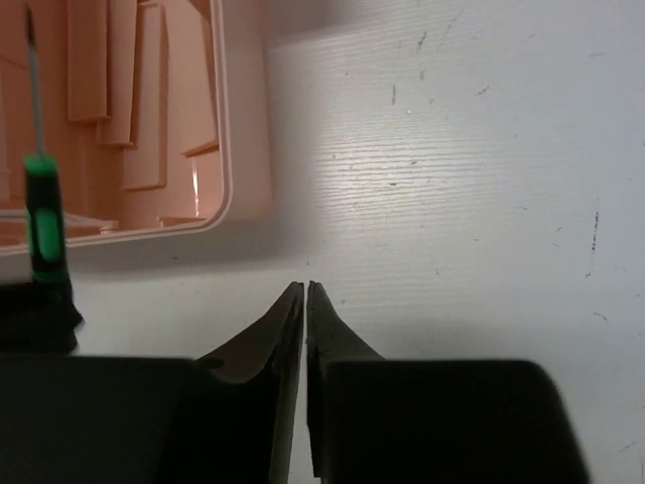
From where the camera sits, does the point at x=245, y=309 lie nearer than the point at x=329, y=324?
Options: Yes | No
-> No
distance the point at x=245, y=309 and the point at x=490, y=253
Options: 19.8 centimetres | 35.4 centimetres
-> 19.8 centimetres
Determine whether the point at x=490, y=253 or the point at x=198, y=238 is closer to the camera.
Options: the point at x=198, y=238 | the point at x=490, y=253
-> the point at x=490, y=253
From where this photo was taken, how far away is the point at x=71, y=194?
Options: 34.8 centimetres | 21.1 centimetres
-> 34.8 centimetres
